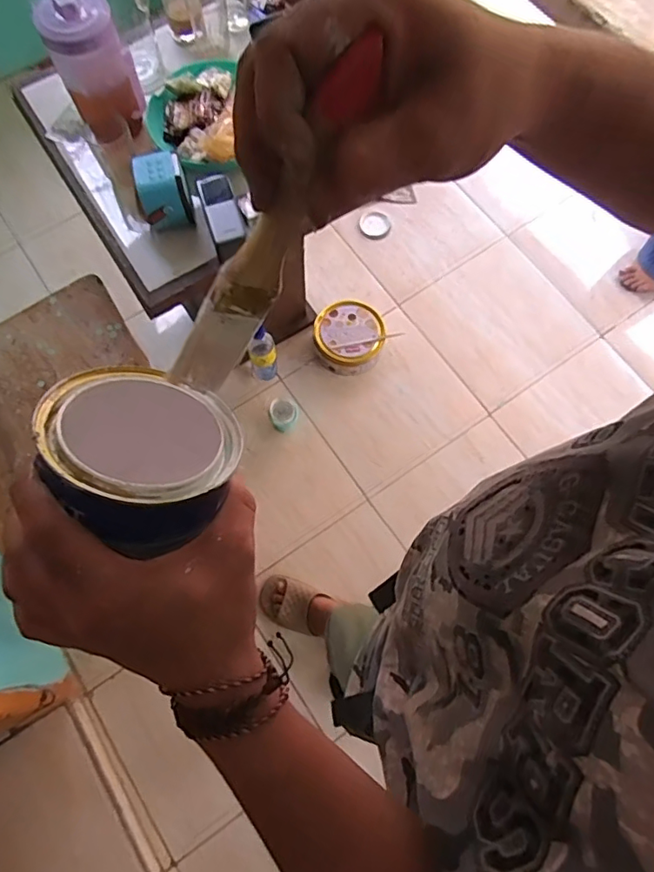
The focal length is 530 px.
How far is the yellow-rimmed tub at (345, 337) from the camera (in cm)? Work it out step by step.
Opposite edges: (312, 336), (387, 336)
True size ≈ 19.4 cm
Apparent size = 387 − 312 = 75 px
Distance = focal length × true size ÷ apparent size = 530 × 19.4 ÷ 75 = 137.1 cm
